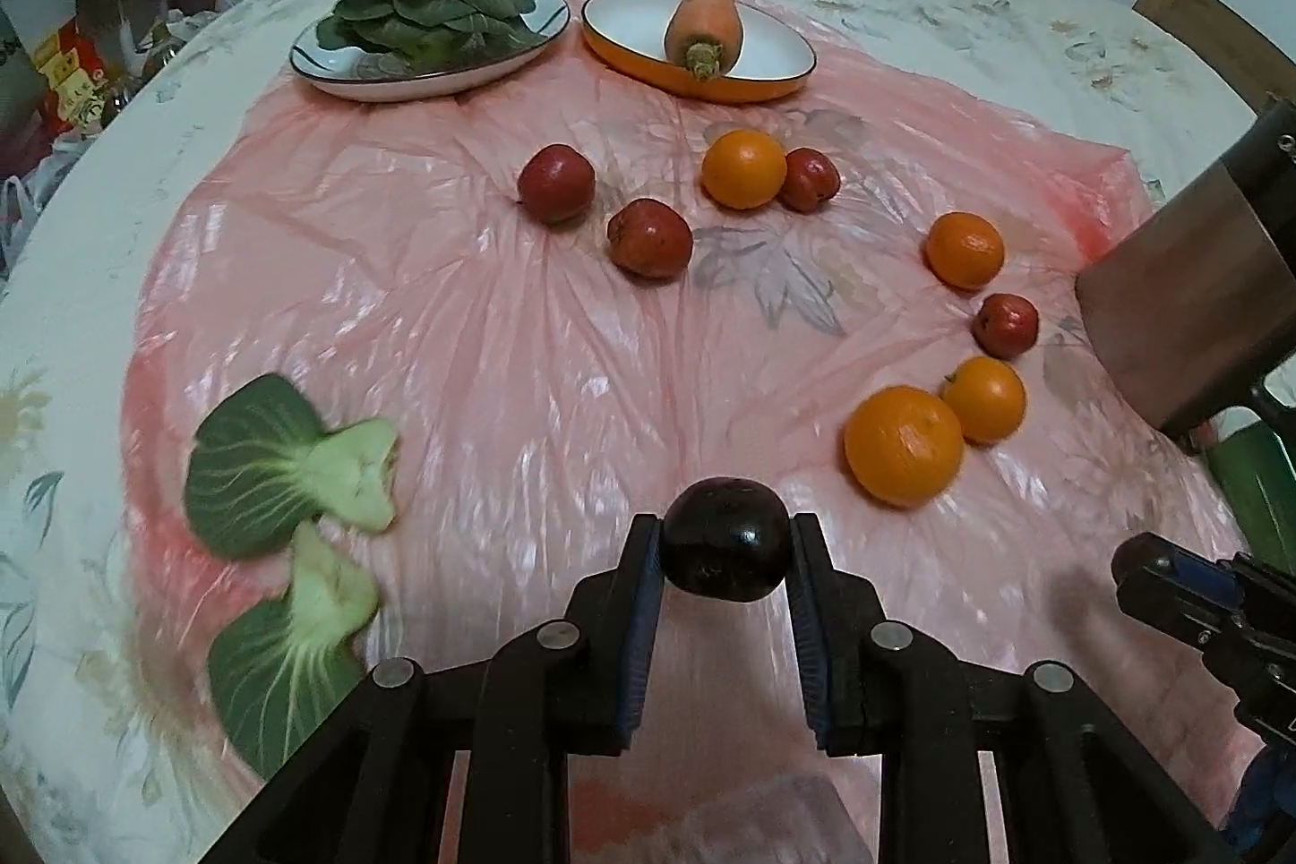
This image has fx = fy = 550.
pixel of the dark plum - (726, 538)
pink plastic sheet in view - YES
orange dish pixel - (628, 28)
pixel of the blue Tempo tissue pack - not found
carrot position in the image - (704, 21)
